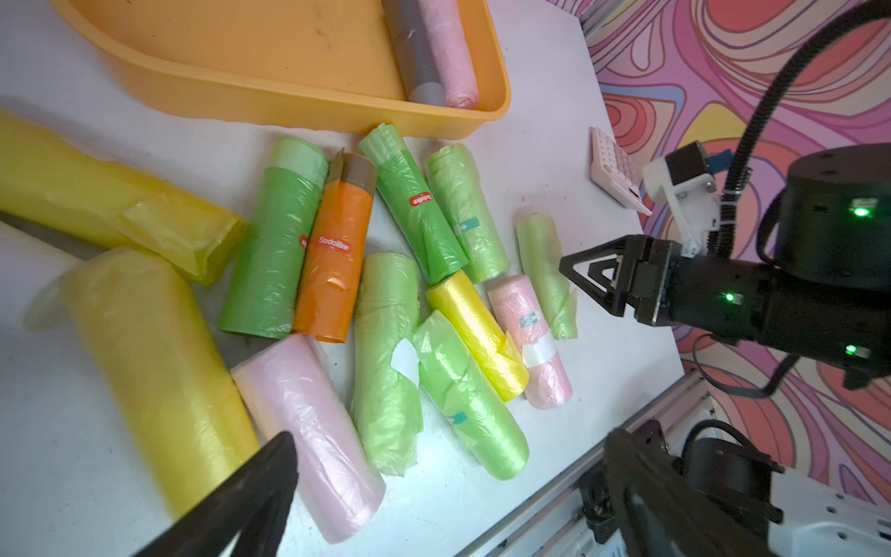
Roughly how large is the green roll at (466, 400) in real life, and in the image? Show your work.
Physical size ≈ 15.6 cm
Edges: (418, 327), (515, 475)
Size in pixels = √((515 - 418)² + (475 - 327)²) = 177 px
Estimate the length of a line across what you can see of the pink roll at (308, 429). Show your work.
Physical size ≈ 12.6 cm
Edges: (263, 350), (363, 525)
Size in pixels = √((363 - 263)² + (525 - 350)²) = 202 px
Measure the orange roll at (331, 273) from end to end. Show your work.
Physical size ≈ 14.5 cm
Edges: (317, 338), (357, 154)
Size in pixels = √((357 - 317)² + (338 - 154)²) = 188 px
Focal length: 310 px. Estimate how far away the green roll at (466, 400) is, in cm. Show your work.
Depth = focal length × physical size / size in pixels = 310 × 15.6 / 177 = 27.3 cm
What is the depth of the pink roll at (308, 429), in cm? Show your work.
Depth = focal length × physical size / size in pixels = 310 × 12.6 / 202 = 19.3 cm
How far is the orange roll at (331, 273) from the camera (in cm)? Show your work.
Depth = focal length × physical size / size in pixels = 310 × 14.5 / 188 = 23.9 cm
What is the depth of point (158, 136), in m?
0.23
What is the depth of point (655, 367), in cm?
51.9
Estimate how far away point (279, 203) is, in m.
0.23
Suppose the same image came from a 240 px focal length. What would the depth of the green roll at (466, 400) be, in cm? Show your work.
Depth = focal length × physical size / size in pixels = 240 × 15.6 / 177 = 21.2 cm
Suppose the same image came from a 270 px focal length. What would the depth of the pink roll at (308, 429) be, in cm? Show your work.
Depth = focal length × physical size / size in pixels = 270 × 12.6 / 202 = 16.8 cm
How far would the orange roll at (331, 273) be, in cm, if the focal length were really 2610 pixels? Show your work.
Depth = focal length × physical size / size in pixels = 2610 × 14.5 / 188 = 201.3 cm
